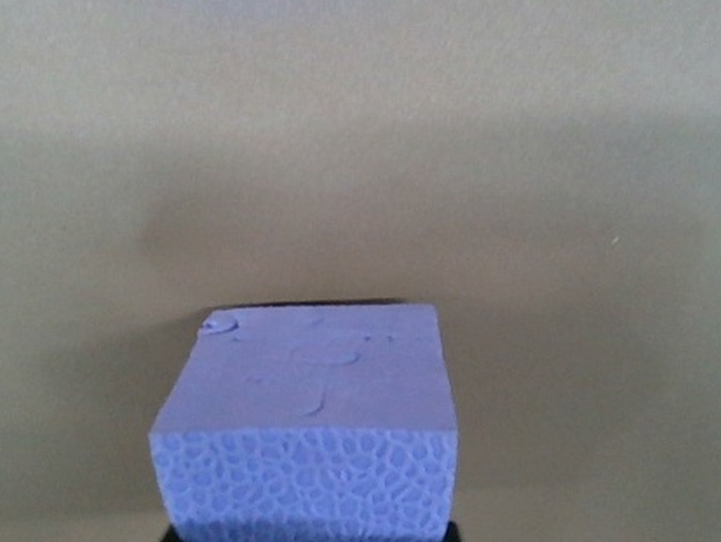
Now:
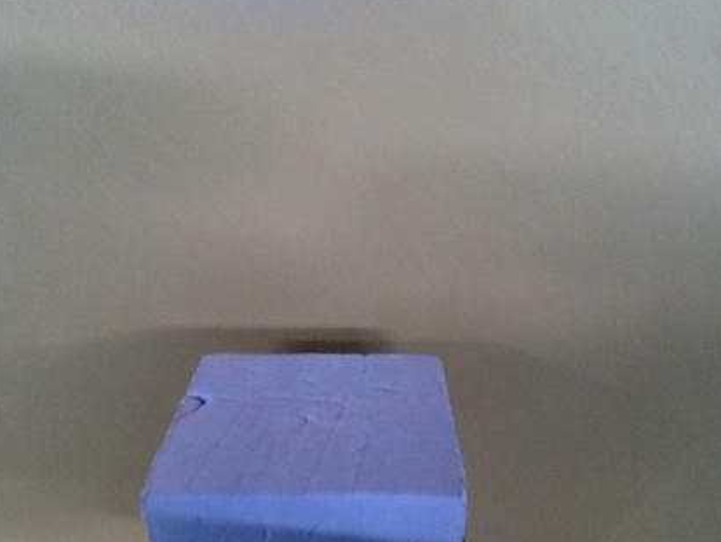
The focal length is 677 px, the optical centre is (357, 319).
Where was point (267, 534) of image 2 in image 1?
moved
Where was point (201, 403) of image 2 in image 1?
moved
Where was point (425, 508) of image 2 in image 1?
moved
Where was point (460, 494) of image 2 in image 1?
moved
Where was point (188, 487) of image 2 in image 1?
moved
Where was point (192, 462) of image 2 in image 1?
moved
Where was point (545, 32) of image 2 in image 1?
out of view
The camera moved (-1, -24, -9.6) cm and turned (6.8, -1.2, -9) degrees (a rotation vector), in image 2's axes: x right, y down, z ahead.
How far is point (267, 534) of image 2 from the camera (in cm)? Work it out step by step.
In image 1: it moved, so can't triangulate
Depth ≈ 11.9 cm
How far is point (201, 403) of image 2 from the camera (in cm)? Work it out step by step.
In image 1: it moved, so can't triangulate
Depth ≈ 14.3 cm
